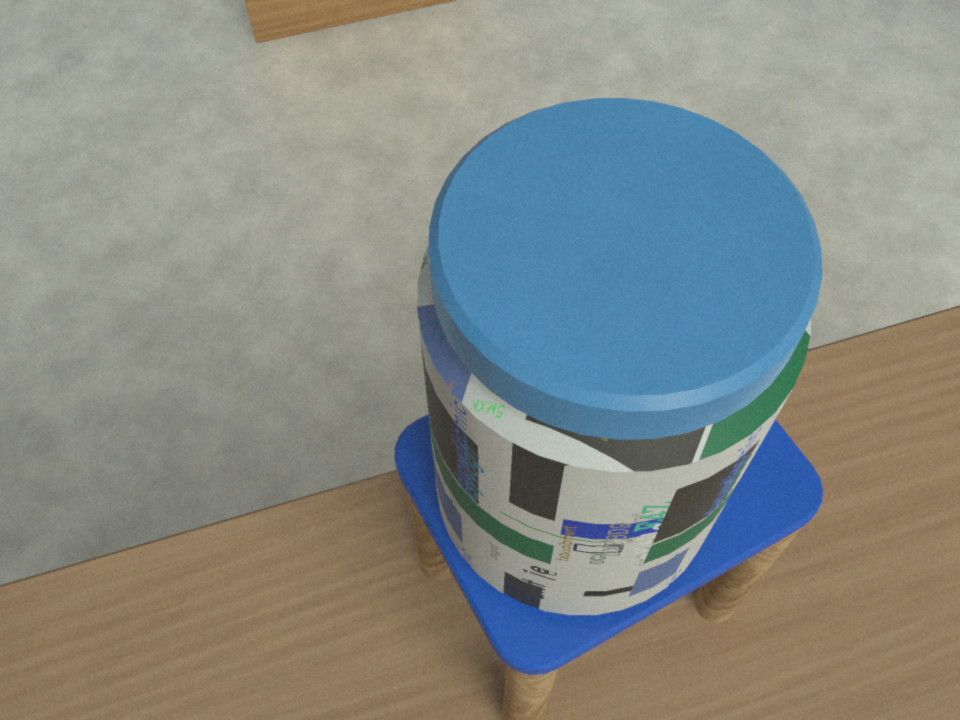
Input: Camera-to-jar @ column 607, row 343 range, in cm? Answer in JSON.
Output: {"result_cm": 16.5}
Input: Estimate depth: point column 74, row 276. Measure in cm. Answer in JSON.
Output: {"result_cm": 121.2}
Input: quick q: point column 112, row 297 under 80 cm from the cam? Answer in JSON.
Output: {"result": false}
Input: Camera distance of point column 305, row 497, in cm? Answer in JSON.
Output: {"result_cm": 40.4}
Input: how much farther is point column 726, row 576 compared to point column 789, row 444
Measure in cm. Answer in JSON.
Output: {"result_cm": 4.6}
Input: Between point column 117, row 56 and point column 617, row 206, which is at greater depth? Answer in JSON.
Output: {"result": "point column 117, row 56"}
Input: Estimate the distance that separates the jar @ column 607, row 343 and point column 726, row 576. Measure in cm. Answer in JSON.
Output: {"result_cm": 19.9}
